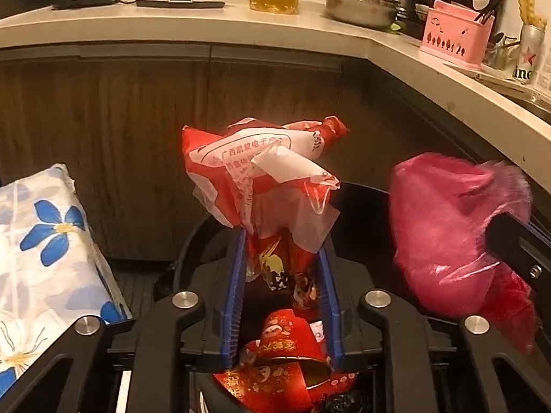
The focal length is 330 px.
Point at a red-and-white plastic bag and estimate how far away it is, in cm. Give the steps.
Location: (257, 178)
Endpoints: (264, 122), (267, 282)
Size in pixels = sqrt((267 - 264)^2 + (282 - 122)^2) = 160 px
Actual size ≈ 5.9 cm
Depth = focal length * actual size / size in pixels = 330 * 5.9 / 160 = 12.2 cm
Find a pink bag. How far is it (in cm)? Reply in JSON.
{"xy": [443, 203], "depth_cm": 13.0}
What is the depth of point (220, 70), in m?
0.675
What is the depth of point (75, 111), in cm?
64.5
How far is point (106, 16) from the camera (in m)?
0.570
